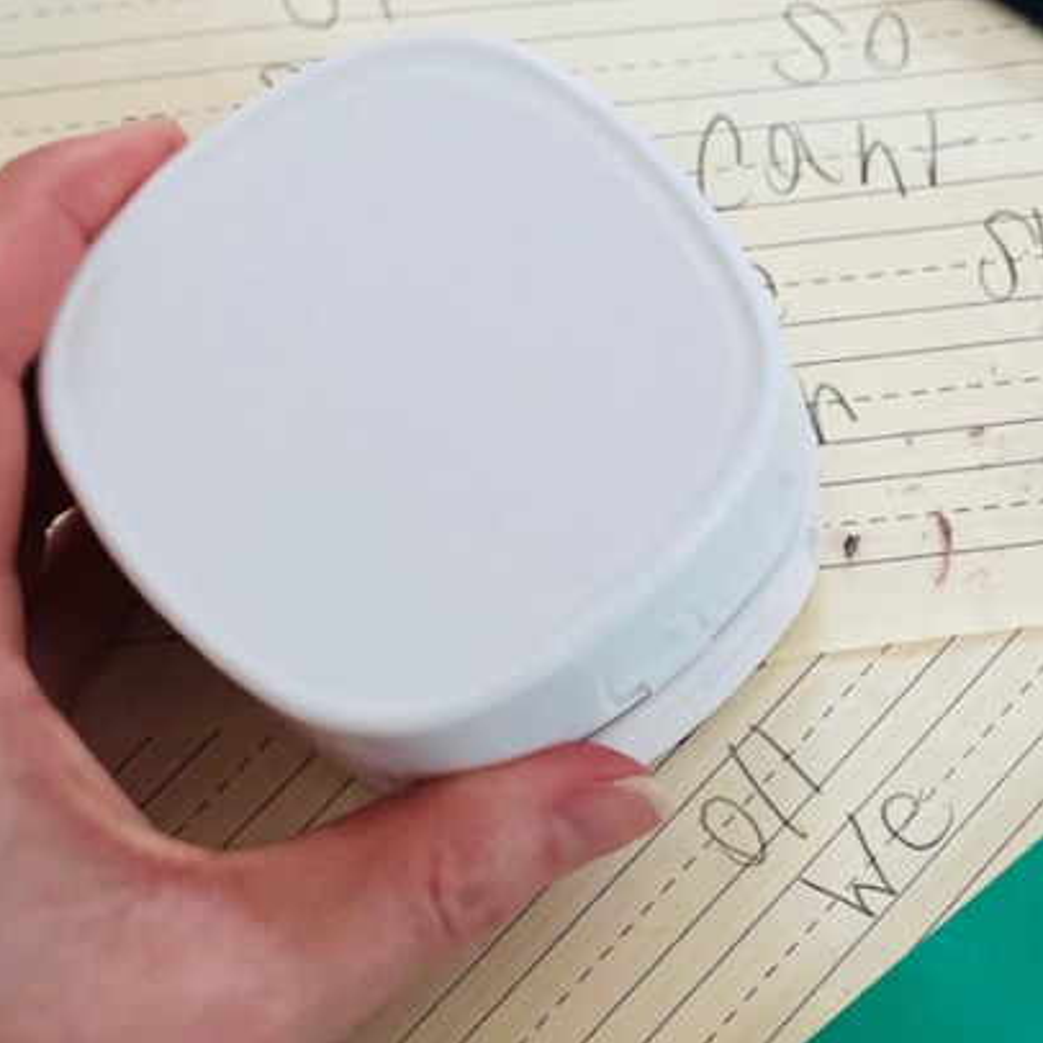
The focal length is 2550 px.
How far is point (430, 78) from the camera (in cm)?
30.8
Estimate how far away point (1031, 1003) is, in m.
0.336
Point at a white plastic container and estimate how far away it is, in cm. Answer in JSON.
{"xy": [438, 414], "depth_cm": 29.6}
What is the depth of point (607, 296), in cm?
30.0
